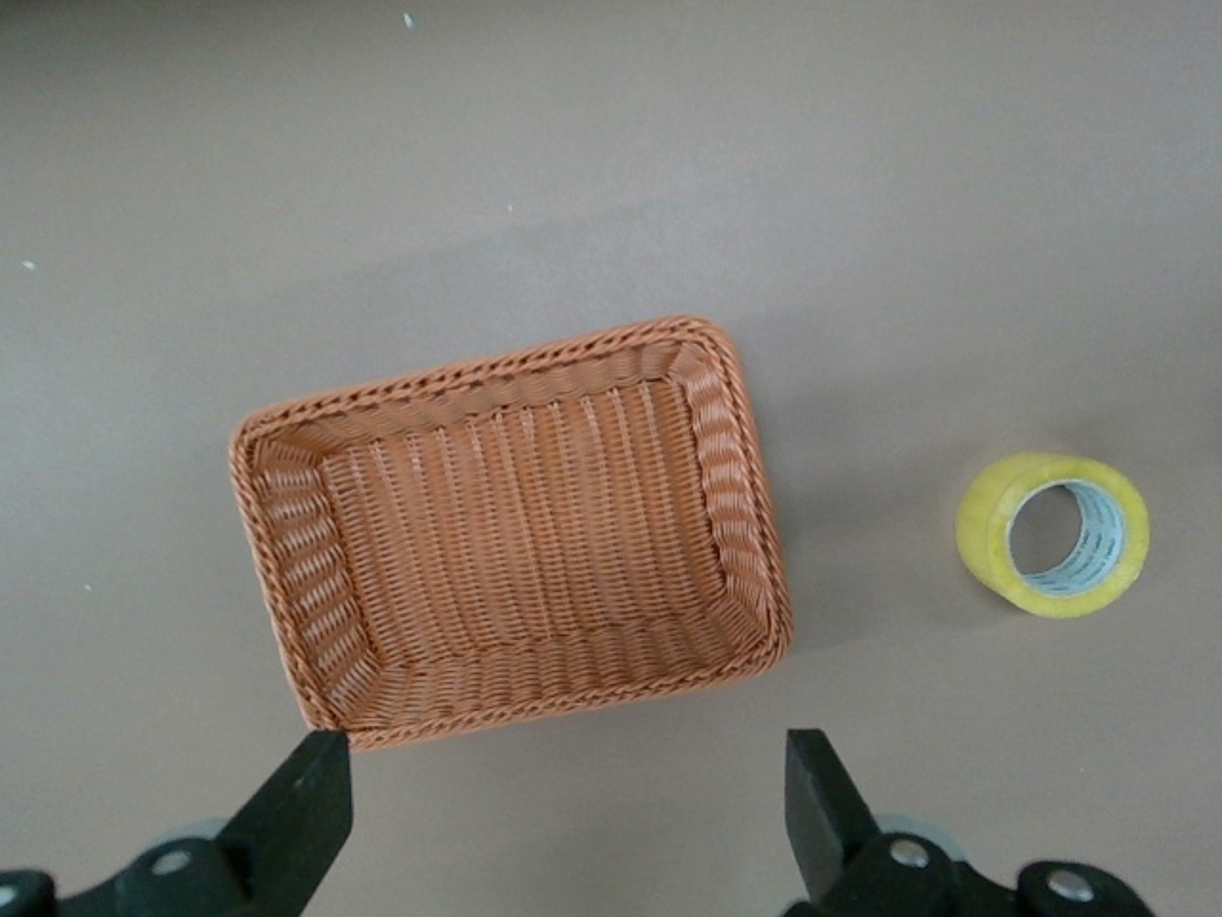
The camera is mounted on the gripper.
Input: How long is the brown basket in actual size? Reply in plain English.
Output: I'd put the brown basket at 34 cm.
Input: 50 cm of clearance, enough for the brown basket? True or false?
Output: True.
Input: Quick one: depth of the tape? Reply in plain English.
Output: Roughly 54 cm from the viewpoint.
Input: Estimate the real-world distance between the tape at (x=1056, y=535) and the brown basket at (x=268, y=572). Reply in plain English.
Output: I'd say 56 cm.
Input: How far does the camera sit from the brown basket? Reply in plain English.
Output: About 49 cm from the camera.
